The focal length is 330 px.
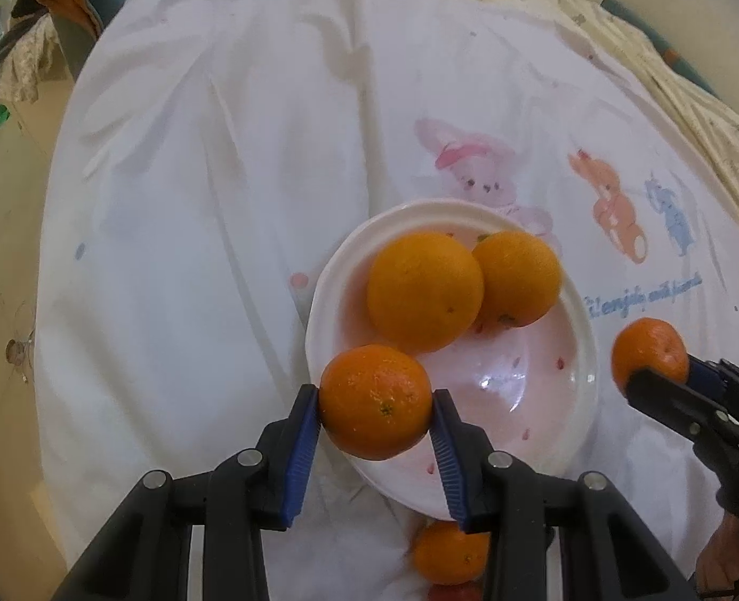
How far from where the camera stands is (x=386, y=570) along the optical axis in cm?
13.9

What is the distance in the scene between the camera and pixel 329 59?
0.249 metres

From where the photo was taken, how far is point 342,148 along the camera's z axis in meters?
0.219

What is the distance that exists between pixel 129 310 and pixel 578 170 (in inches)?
15.52

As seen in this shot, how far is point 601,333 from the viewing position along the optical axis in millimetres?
218

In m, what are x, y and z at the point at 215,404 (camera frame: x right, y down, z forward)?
(-0.078, 0.052, 0.147)

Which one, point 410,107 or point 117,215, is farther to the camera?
point 410,107

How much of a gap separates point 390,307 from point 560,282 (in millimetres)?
110

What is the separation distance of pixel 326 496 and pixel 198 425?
0.245ft

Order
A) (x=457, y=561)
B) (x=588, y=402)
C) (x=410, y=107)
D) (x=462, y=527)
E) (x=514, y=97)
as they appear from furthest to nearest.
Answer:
(x=514, y=97)
(x=410, y=107)
(x=588, y=402)
(x=457, y=561)
(x=462, y=527)

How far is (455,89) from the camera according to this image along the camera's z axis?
280mm

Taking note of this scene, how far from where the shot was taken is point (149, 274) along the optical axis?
151 millimetres

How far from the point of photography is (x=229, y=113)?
20.6 cm

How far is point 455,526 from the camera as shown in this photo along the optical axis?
0.465ft

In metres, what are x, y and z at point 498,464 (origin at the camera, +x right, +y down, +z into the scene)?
(0.033, 0.041, 0.072)

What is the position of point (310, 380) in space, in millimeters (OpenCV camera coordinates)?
(-31, 41, 165)

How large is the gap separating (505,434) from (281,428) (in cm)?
15.7

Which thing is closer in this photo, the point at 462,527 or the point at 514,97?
the point at 462,527

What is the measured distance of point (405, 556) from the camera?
14.5 cm

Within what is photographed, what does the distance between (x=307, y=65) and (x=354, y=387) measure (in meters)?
0.285

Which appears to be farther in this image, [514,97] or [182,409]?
[514,97]

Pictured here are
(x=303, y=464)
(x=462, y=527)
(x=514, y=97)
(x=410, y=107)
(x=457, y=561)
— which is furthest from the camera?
(x=514, y=97)

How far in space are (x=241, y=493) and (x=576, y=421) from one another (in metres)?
0.207
